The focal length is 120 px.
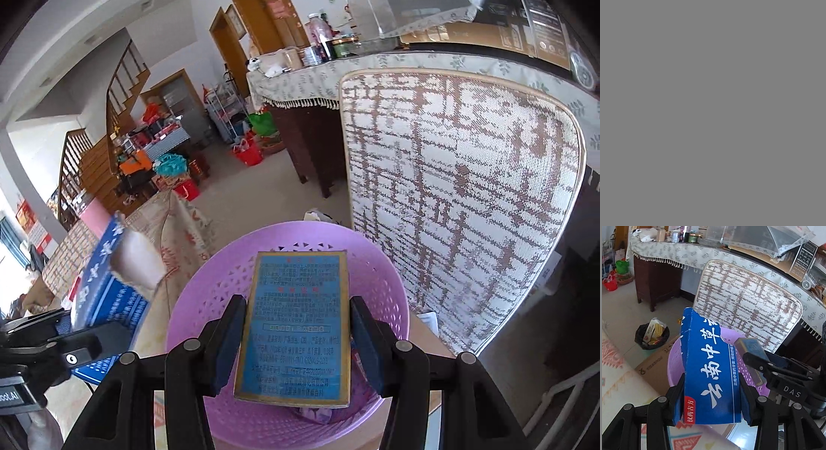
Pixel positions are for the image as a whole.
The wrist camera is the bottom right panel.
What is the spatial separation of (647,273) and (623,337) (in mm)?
744

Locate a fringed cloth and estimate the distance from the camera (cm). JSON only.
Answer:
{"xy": [673, 252], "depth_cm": 74.2}

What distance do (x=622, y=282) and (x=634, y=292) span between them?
604 millimetres

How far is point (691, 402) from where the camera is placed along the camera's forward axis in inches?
3.13

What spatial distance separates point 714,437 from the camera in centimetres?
15.0

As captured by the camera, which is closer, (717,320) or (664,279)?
(717,320)

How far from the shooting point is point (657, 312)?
1422 millimetres

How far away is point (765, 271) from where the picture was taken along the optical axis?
0.556 meters

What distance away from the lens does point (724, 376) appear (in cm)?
9.8

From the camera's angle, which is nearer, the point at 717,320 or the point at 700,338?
the point at 700,338

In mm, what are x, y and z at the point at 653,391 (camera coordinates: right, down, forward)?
(-107, 93, 181)

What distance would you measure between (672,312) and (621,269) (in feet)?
6.065

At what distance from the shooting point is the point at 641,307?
1.430 m

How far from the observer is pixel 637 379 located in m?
0.183

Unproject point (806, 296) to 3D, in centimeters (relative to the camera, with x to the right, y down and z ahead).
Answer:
(51.4, -24.0, 50.4)

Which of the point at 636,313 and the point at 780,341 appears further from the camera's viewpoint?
the point at 636,313

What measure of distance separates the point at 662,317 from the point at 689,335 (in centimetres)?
143.6

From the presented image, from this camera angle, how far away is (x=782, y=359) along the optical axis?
19.2cm
